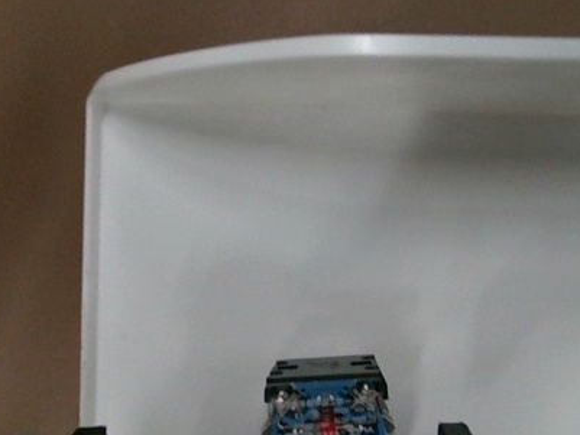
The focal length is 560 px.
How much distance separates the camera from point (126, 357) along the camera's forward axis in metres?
0.210

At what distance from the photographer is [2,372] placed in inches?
13.63

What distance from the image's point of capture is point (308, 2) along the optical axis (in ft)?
1.094

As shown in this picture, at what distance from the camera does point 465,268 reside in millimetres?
229

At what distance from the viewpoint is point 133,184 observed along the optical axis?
0.208 meters

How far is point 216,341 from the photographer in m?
0.228

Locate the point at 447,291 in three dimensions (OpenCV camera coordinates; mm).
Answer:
(65, 31, 229)

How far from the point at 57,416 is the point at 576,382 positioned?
11.53 inches

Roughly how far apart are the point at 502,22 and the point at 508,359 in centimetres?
20.3

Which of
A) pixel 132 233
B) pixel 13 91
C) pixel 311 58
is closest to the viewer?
pixel 311 58

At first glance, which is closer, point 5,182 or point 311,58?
point 311,58

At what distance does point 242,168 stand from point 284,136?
21 millimetres

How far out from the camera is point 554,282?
0.746 ft

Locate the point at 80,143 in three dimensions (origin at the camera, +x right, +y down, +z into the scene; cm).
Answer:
(-12.6, -4.4, 34.2)

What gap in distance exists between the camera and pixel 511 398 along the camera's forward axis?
0.751 ft

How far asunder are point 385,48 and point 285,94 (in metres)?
0.052

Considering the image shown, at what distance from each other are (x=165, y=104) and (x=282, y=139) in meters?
0.052

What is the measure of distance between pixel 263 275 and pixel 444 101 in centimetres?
9.9

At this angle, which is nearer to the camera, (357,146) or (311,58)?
(311,58)

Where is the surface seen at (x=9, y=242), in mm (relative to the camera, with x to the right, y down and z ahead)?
(-171, 15, 345)

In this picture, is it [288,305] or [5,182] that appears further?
[5,182]

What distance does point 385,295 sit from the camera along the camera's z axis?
0.230 meters

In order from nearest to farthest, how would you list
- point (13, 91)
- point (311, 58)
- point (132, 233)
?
1. point (311, 58)
2. point (132, 233)
3. point (13, 91)
